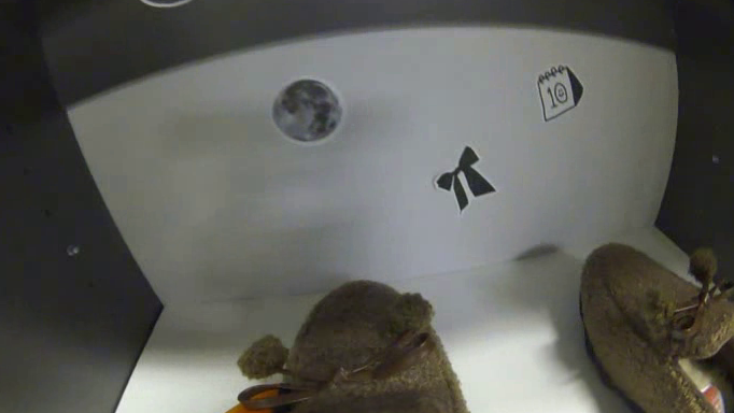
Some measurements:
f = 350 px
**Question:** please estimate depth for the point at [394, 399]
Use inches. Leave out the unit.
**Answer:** 3.8

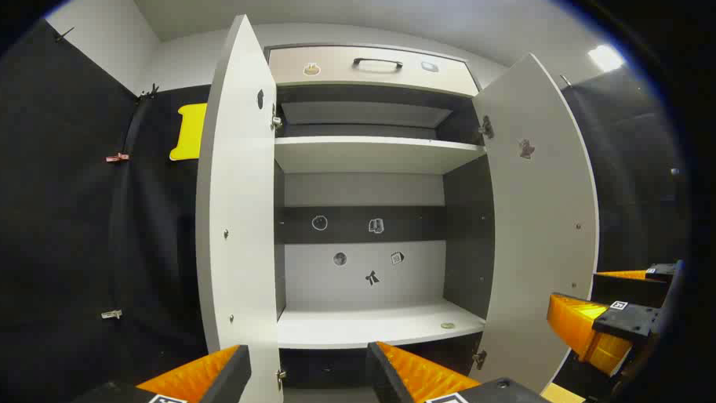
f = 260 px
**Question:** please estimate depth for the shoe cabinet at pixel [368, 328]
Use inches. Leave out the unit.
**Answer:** 19.2

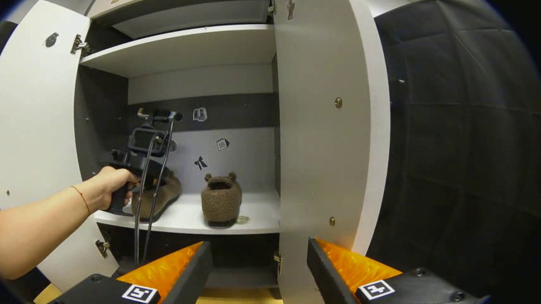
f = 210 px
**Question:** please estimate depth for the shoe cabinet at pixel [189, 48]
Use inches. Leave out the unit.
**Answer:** 15.9

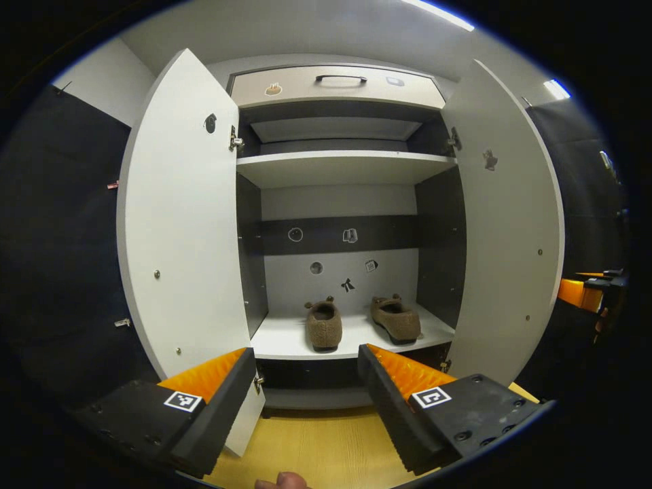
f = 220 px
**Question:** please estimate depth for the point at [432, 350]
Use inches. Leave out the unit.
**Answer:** 18.7

